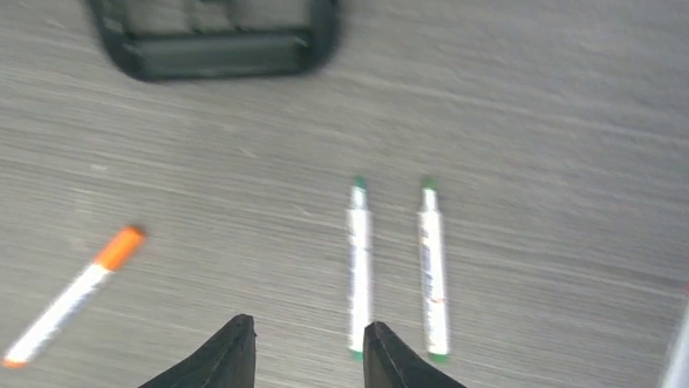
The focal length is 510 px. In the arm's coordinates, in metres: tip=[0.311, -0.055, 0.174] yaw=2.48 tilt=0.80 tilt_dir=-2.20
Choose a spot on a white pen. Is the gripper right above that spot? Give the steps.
White pen: pixel (431, 235)
Spot straight below the gripper: (320, 280)
Offset right in the image ≈ 0.067 m
Offset up in the image ≈ 0.028 m
Image right, in the arm's axes = (cos(yaw), sin(yaw)) = (cos(2.48), sin(2.48)) = (-0.789, 0.614)
Image up, in the arm's axes = (-sin(yaw), cos(yaw)) = (-0.614, -0.789)
Move = offset right × image right + offset up × image up = 0.067 × (-0.789, 0.614) + 0.028 × (-0.614, -0.789) = (-0.070, 0.019) m
Goal = tip + move = (0.311, -0.055) + (-0.070, 0.019) = (0.241, -0.036) m
Distance to move = √((-0.070)² + 0.019²) = 0.073 m
Lined up (within 0.02 m)? 0.073 ≥ 0.02, so no
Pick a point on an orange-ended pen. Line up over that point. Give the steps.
Orange-ended pen: pixel (128, 240)
Spot straight below the gripper: (320, 280)
Offset right in the image ≈ -0.119 m
Offset up in the image ≈ 0.025 m
Image right, in the arm's axes = (cos(yaw), sin(yaw)) = (cos(2.48), sin(2.48)) = (-0.789, 0.614)
Image up, in the arm's axes = (-sin(yaw), cos(yaw)) = (-0.614, -0.789)
Move = offset right × image right + offset up × image up = -0.119 × (-0.789, 0.614) + 0.025 × (-0.614, -0.789) = (0.079, -0.093) m
Goal = tip + move = (0.311, -0.055) + (0.079, -0.093) = (0.390, -0.148) m
Distance to move = √(0.079² + (-0.093)²) = 0.122 m
Already lined up (within 0.02 m)? 0.122 ≥ 0.02, so no
